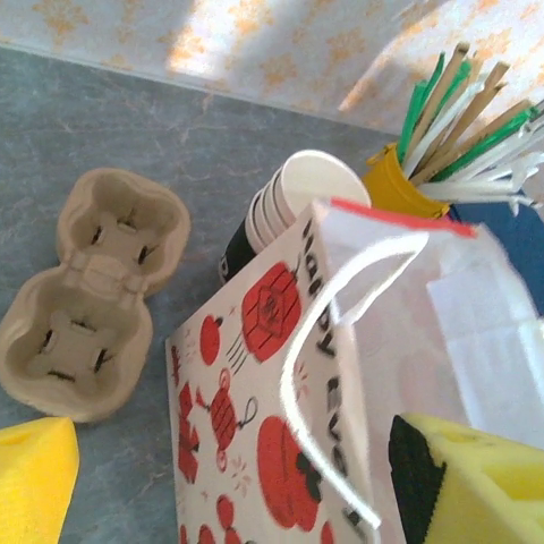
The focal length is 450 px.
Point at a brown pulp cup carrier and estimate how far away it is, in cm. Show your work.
Position in the image: (73, 339)
Edge pixels: (42, 410), (146, 179)
Apparent size = sqrt((146 - 42)^2 + (410 - 179)^2) = 253 px
Physical size: about 21.2 cm
Distance = focal length * physical size / apparent size = 450 * 21.2 / 253 = 37.7 cm
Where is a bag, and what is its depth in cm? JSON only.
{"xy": [440, 339], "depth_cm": 27.2}
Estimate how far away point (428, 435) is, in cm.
7.7
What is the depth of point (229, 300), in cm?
29.8
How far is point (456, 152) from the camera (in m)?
0.524
